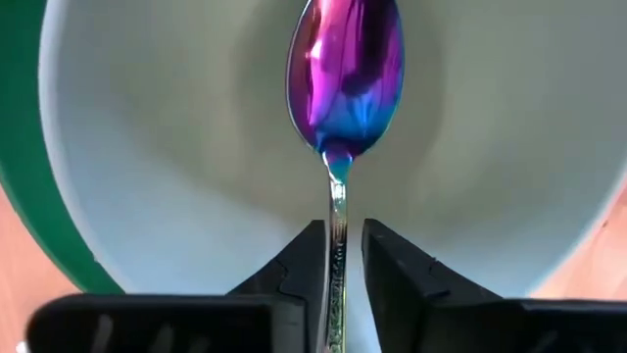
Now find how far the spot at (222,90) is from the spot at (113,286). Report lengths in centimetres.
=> 10.0 centimetres
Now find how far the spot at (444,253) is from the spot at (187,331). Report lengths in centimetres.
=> 15.2 centimetres
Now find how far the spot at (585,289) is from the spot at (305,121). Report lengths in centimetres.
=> 27.2 centimetres
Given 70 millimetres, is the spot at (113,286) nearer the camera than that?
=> No
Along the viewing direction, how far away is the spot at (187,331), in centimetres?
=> 3.6 centimetres
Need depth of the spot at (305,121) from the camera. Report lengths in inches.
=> 4.4 inches
